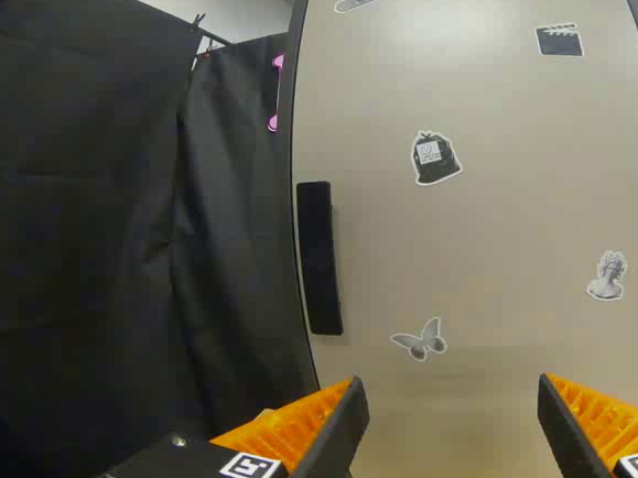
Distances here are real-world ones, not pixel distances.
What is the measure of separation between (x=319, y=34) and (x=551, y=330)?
0.389 metres

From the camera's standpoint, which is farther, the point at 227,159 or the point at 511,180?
the point at 227,159

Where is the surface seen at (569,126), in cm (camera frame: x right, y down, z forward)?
(19.5, -10.8, 22.1)

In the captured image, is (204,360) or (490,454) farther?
(204,360)

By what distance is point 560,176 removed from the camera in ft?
0.753

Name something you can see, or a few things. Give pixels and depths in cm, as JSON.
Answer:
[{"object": "bust", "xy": [607, 276], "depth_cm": 22.1}, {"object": "butterfly", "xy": [420, 340], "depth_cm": 29.2}, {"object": "clapperboard", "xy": [560, 39], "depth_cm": 21.1}]

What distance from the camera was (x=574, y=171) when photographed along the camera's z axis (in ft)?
0.735

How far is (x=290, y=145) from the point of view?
318mm

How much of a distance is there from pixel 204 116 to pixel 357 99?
0.876 metres

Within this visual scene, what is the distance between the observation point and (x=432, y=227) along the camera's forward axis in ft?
0.903

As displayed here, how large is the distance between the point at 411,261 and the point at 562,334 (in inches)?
6.03

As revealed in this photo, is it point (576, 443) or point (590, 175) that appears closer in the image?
point (576, 443)

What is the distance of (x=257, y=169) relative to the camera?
962mm

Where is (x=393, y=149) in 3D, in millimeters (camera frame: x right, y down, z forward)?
(59, -85, 281)

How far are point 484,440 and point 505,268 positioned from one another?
0.219m

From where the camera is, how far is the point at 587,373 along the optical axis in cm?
23.6

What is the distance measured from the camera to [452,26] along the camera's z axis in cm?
25.0

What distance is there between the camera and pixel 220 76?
99.1 centimetres
